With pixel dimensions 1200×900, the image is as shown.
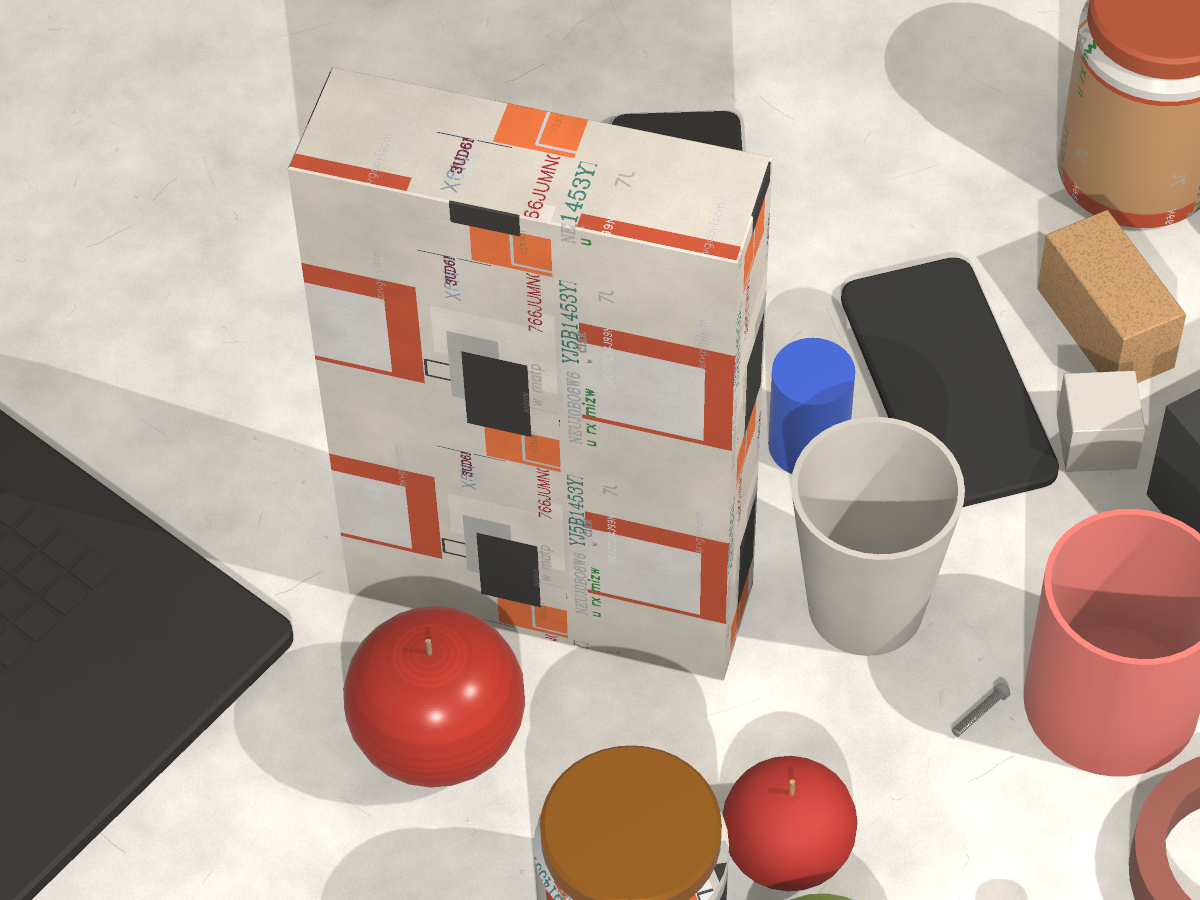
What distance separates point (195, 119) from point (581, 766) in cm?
52.0

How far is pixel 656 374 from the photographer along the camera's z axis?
4.392ft

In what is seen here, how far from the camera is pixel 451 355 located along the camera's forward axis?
136.9cm

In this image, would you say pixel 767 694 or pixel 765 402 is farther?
pixel 765 402

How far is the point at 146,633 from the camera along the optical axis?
60.26 inches

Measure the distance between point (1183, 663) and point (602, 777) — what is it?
10.41 inches

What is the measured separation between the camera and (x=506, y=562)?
1.492 meters

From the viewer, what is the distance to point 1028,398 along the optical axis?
160.8 cm

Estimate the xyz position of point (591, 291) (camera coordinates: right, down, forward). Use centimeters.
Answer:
(-0.3, -6.4, 130.5)

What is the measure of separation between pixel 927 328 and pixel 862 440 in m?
0.157

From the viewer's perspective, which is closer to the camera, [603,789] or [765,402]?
[603,789]

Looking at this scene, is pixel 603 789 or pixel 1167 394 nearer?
pixel 603 789

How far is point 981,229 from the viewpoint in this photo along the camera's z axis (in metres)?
1.680

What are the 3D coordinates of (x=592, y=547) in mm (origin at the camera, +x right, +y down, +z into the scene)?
(-3, 44, 1461)

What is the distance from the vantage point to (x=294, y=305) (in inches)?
65.27

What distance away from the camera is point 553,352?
4.417ft

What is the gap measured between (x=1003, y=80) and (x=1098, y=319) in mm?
197
